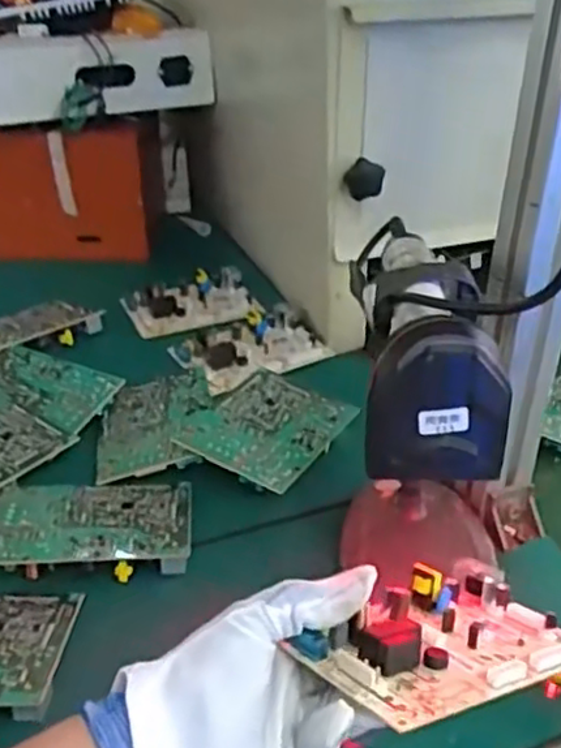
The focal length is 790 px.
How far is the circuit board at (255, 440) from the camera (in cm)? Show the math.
Endpoints: (188, 390), (330, 448)
Actual size ~ 12.6 cm
Apparent size = sqrt((330 - 188)**2 + (448 - 390)**2) = 153 px
Distance from the camera = focal length * actual size / apparent size = 790 * 12.6 / 153 = 65.1 cm
